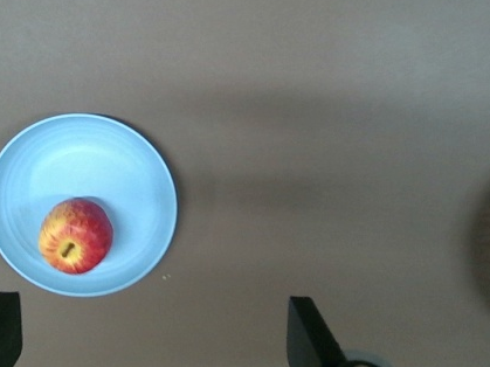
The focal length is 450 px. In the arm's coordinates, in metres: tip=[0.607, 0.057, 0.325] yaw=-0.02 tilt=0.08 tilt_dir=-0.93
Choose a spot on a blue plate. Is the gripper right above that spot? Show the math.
Blue plate: at (77, 154)
Spot straight below the gripper: (159, 166)
Gap right in the picture: about -0.087 m
Gap up in the picture: about 0.012 m
Picture right, in the arm's axes = (cos(yaw), sin(yaw)) = (cos(-0.02), sin(-0.02)) = (1.000, -0.020)
Picture up, in the arm's axes = (-sin(yaw), cos(yaw)) = (0.020, 1.000)
Move = gap right * picture right + gap up * picture up = -0.087 * (1.000, -0.020) + 0.012 * (0.020, 1.000) = (-0.087, 0.014) m
New position = tip + move = (0.607, 0.057) + (-0.087, 0.014) = (0.520, 0.071) m
Distance to move = sqrt((-0.087)^2 + 0.014^2) = 0.088 m
Lined up (within 0.02 m)? 0.088 >= 0.02, so no
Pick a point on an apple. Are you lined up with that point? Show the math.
Apple: at (75, 242)
Spot straight below the gripper: (159, 166)
Gap right in the picture: about -0.084 m
Gap up in the picture: about -0.065 m
Picture right, in the arm's axes = (cos(yaw), sin(yaw)) = (cos(-0.02), sin(-0.02)) = (1.000, -0.020)
Picture up, in the arm's axes = (-sin(yaw), cos(yaw)) = (0.020, 1.000)
Move = gap right * picture right + gap up * picture up = -0.084 * (1.000, -0.020) + (-0.065) * (0.020, 1.000) = (-0.085, -0.063) m
New position = tip + move = (0.607, 0.057) + (-0.085, -0.063) = (0.522, -0.006) m
Distance to move = sqrt((-0.085)^2 + (-0.063)^2) = 0.106 m
Lined up (within 0.02 m)? 0.106 >= 0.02, so no
